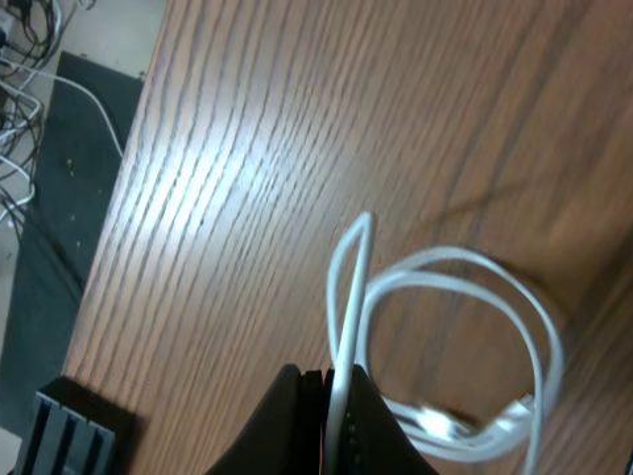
Question: I'd like the distance from the camera to the surface at (46, 29).
Answer: Its depth is about 115.6 cm.

Question: If you measured straight from the surface at (46, 29) to the surface at (397, 238) with a ruler, what would you get?
Answer: I'd say 133.5 cm.

Question: Distance of the surface at (492, 25) from the lens?
Answer: Somewhere near 19.8 cm.

Question: Say the depth of the surface at (75, 162).
Answer: I'd estimate 118.9 cm.

Question: How far is the surface at (75, 162) away from the surface at (492, 25)?
Answer: Approximately 124.7 cm.

Question: depth from camera for the surface at (111, 408)
Answer: About 27.7 cm from the camera.

Question: Estimate how far from the lens the surface at (397, 238) is.
Answer: The camera is 22.3 cm from the surface at (397, 238).

